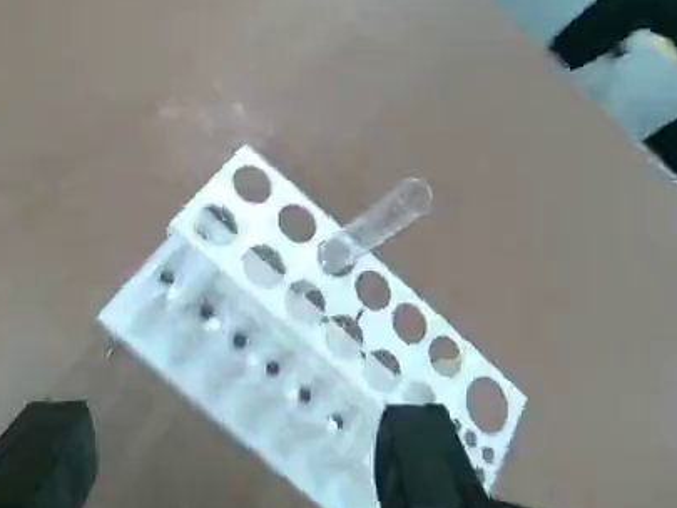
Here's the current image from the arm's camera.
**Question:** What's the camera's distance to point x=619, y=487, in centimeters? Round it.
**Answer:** 54 cm or so.

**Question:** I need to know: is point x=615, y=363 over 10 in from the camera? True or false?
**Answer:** true

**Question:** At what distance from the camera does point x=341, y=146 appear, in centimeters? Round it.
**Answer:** The depth is 52 cm.

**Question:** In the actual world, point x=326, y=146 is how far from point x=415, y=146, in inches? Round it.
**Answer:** roughly 4 in

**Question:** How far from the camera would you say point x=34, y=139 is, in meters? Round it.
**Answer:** It's roughly 0.39 m from the lens.

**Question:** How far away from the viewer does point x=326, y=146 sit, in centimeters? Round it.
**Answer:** Point x=326, y=146 sits about 51 cm away.

